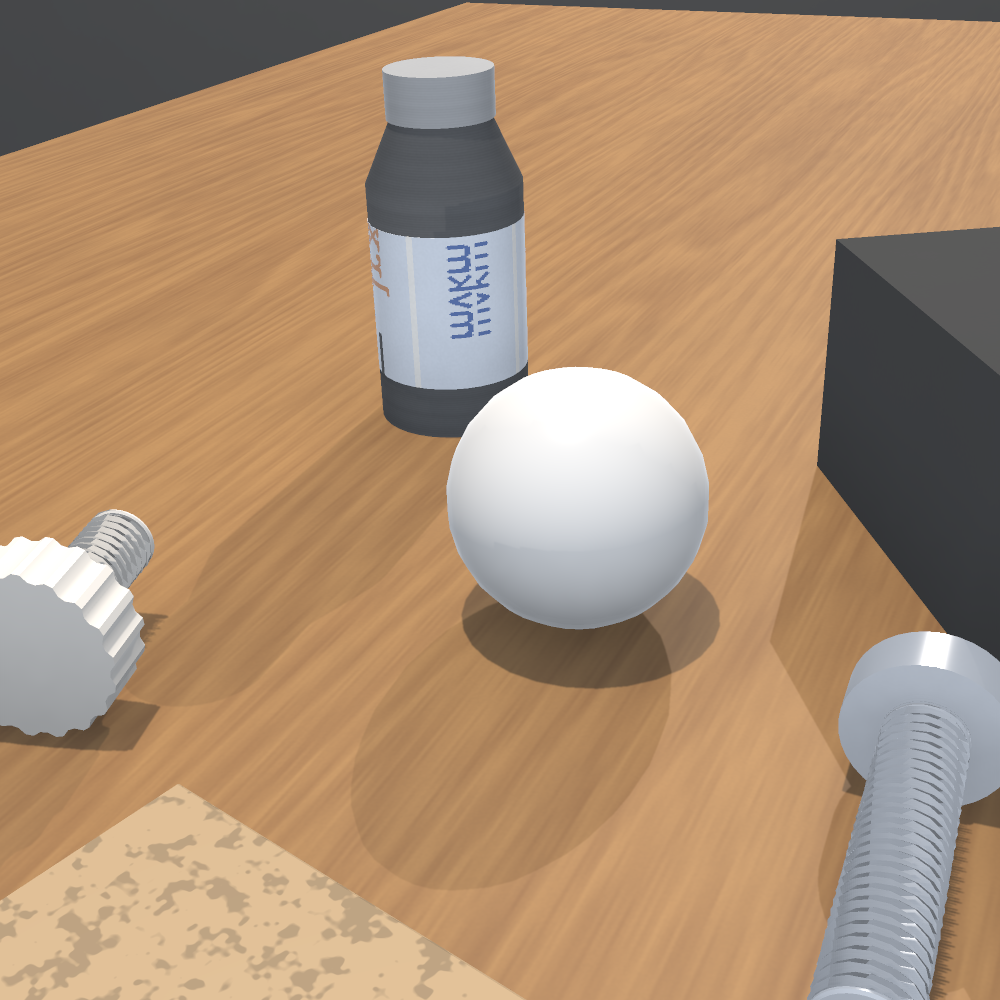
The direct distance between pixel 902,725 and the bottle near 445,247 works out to 188 mm.
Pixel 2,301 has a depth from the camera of 509 mm.
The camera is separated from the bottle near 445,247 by 364 mm.
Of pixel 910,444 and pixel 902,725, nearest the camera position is pixel 902,725.
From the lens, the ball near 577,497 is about 267 mm away.
